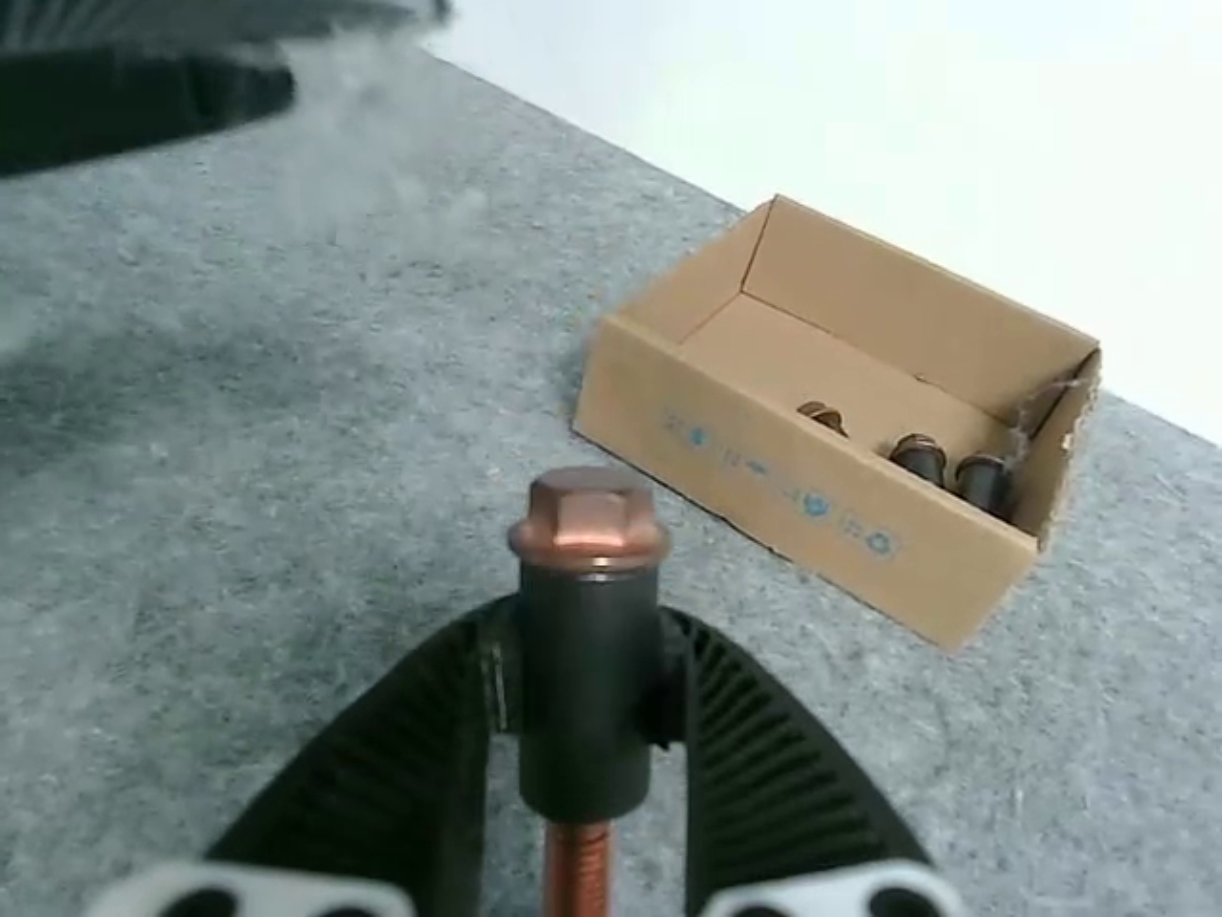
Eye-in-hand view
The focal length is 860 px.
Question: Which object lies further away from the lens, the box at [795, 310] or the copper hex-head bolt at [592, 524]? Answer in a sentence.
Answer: Measured from the camera, the farther of the box at [795, 310] and the copper hex-head bolt at [592, 524] is the box.

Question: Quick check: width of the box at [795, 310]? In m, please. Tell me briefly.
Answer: The box at [795, 310] is approximately 0.15 metres in width.

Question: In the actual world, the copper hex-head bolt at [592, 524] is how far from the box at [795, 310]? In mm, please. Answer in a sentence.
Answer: distance from the copper hex-head bolt at [592, 524] to the box at [795, 310] is roughly 314 millimetres

